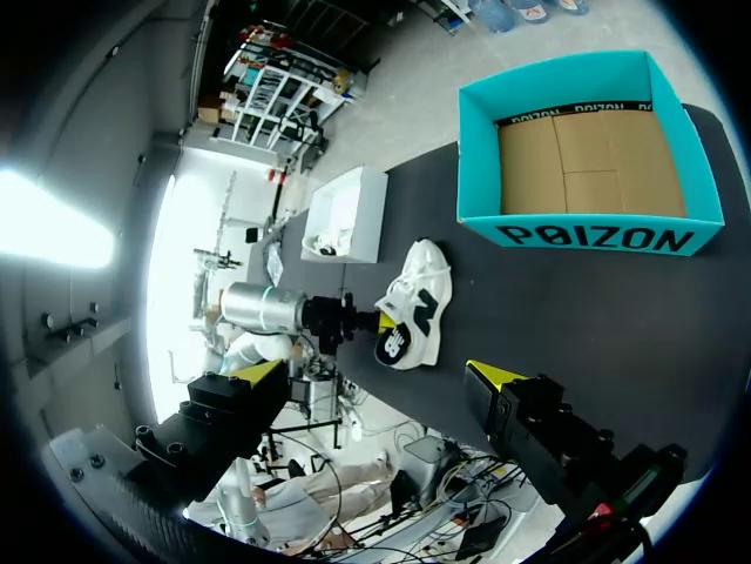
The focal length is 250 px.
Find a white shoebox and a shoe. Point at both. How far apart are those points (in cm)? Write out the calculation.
White shoebox: pixel (345, 210), depth ≈ 90.6 cm
Shoe: pixel (415, 300), depth ≈ 50.1 cm
Offset across the image ≈ 35.5 cm
Depth offset = 90.6 − 50.1 = 40.5 cm
Total distance = √(offset across the image² + depth offset²) = √(35.5² + 40.5²) = 53.9 cm
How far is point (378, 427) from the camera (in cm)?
175.5
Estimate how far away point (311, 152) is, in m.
3.649
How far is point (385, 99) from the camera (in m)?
2.338
